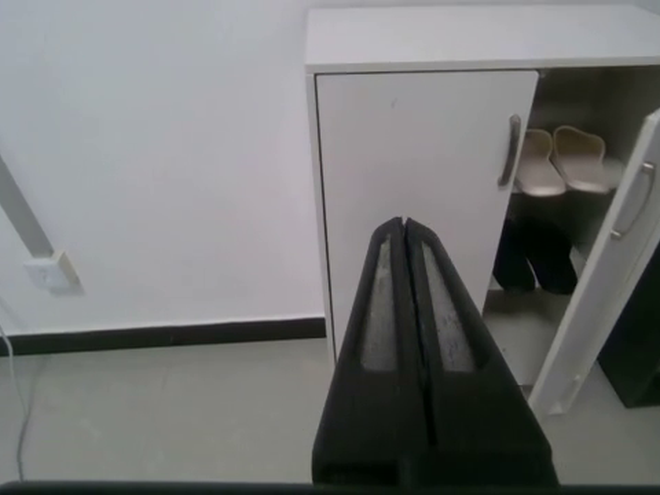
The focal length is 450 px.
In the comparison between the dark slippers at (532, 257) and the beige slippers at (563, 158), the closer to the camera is the beige slippers.
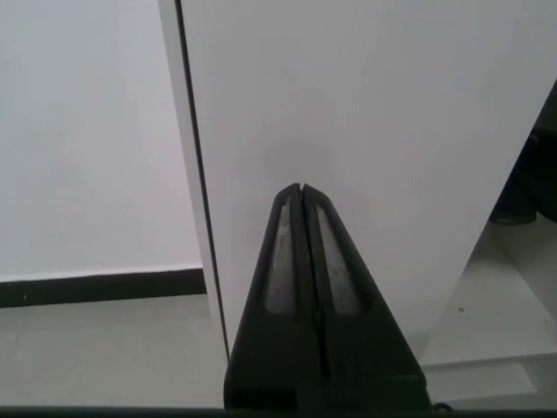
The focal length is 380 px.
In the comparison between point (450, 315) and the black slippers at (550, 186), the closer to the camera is the black slippers at (550, 186).
